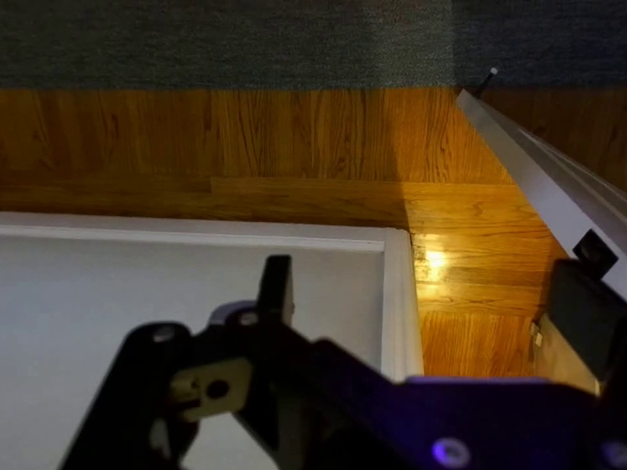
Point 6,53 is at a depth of 5 feet.
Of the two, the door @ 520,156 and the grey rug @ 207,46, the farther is the grey rug.
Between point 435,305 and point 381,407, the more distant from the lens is point 435,305.
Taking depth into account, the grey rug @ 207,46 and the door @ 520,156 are 3 feet apart.
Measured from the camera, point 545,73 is 4 feet away.
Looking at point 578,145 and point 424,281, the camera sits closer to point 578,145.
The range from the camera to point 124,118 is 5 feet.
